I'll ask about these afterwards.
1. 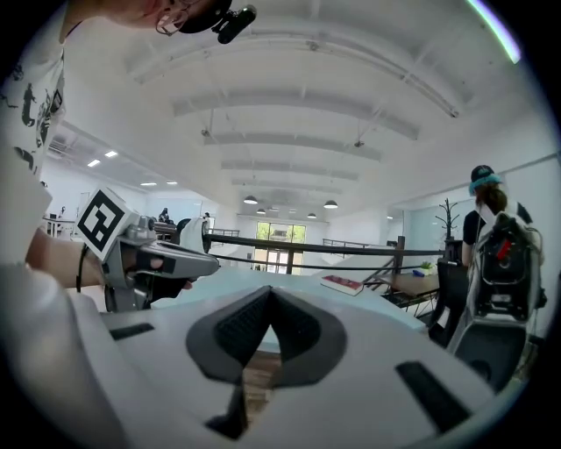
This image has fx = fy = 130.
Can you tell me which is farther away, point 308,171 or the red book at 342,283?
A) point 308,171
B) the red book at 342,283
A
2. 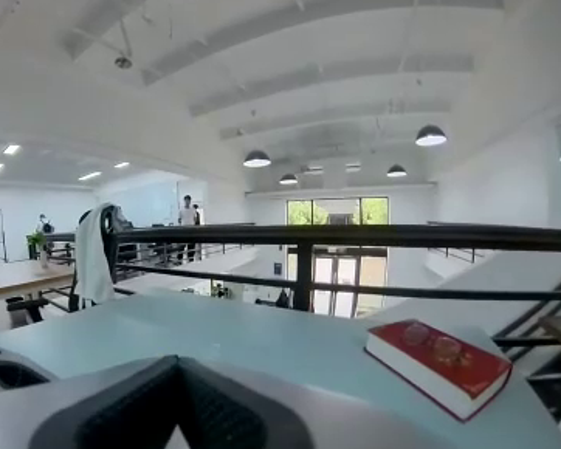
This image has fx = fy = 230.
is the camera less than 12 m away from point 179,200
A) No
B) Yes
B
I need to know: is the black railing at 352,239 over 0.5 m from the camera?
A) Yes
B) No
A
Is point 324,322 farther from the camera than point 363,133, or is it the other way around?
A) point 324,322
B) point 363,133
B
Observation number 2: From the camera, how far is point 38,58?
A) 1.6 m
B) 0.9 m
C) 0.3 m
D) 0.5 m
A
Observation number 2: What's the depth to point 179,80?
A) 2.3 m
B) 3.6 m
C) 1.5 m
B
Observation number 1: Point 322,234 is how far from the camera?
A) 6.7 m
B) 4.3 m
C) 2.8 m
A
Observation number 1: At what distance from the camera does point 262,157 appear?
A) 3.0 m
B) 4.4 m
B
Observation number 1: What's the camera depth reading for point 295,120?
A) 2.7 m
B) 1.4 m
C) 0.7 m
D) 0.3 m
A
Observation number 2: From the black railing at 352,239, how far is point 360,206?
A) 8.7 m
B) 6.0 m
B
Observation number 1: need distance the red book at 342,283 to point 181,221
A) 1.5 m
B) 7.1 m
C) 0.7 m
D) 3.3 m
A
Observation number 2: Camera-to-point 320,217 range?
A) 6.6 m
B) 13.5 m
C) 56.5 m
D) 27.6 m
A
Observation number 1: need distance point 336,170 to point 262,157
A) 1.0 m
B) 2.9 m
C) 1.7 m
B
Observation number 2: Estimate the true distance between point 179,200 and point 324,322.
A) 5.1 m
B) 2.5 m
A
